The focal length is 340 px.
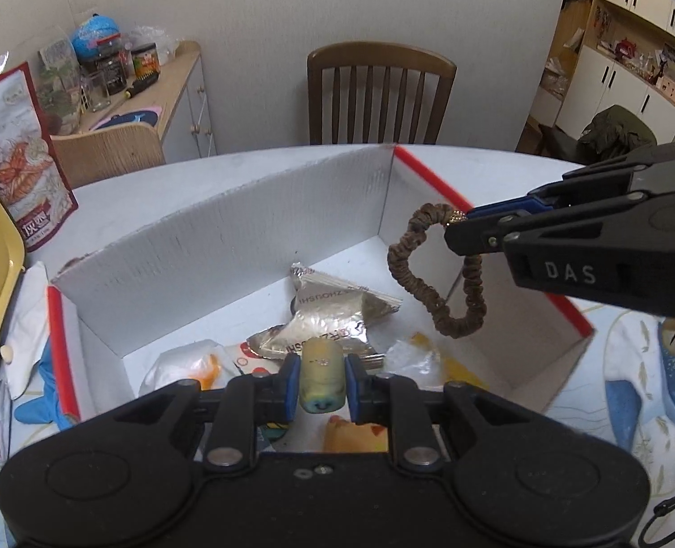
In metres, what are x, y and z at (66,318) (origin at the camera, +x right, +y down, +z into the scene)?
(-0.166, 0.027, 0.154)

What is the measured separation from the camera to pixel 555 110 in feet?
6.957

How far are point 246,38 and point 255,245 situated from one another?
0.880 metres

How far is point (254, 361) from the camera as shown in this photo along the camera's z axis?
0.215 meters

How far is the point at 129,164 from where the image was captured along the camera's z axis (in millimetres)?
403

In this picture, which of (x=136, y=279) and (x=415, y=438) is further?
(x=136, y=279)

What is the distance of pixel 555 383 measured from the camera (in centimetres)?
15.5

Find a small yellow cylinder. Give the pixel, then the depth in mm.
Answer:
[322, 380], 145 mm

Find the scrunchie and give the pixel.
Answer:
[439, 282]

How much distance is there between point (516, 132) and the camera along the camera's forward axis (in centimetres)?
126.4

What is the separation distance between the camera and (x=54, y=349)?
0.428 ft

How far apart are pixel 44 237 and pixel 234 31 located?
2.627 feet

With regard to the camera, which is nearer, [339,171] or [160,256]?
[160,256]

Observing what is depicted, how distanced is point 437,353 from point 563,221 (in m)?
0.132

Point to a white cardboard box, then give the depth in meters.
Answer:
(241, 241), 0.245 meters

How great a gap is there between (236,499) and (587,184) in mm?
182

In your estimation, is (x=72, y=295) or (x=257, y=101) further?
(x=257, y=101)

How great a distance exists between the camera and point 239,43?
2.584 feet

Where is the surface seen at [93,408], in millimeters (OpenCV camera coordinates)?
(-136, 74, 139)

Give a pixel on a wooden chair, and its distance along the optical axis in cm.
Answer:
(386, 56), 83.0 cm

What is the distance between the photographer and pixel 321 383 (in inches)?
5.67
